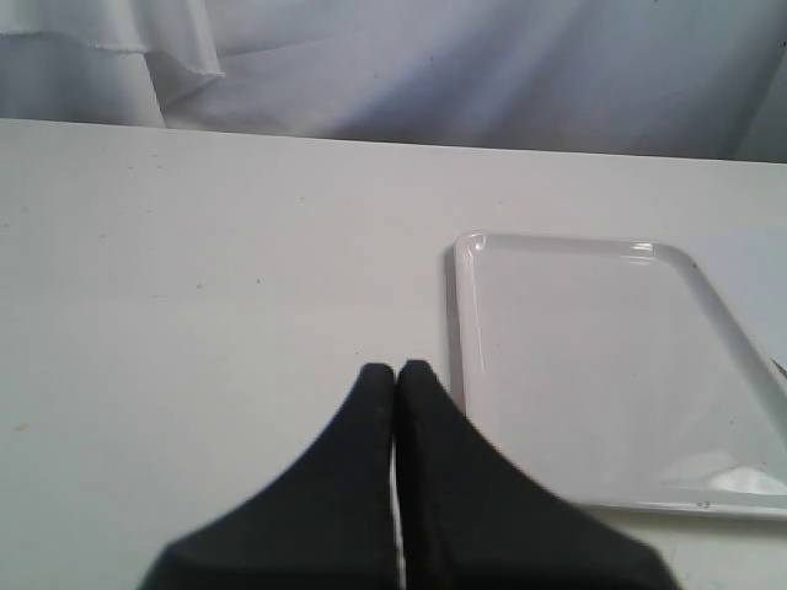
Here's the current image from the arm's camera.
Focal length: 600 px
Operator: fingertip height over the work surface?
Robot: about 0.171 m
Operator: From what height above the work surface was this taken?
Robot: about 0.264 m
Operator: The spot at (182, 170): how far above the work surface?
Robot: about 0.000 m
